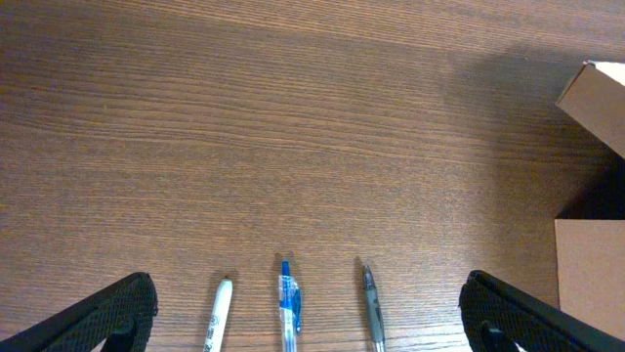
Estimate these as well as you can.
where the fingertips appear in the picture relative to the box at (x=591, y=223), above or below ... Below
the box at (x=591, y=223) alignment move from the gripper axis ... Right 22.2 cm, then down 7.1 cm
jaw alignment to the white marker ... Left 6.4 cm, then down 10.4 cm
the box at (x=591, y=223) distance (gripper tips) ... 27.1 cm
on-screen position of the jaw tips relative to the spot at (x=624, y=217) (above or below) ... Below
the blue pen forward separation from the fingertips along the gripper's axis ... 10.6 cm
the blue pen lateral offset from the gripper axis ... Left 1.9 cm
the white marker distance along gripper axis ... 10.1 cm
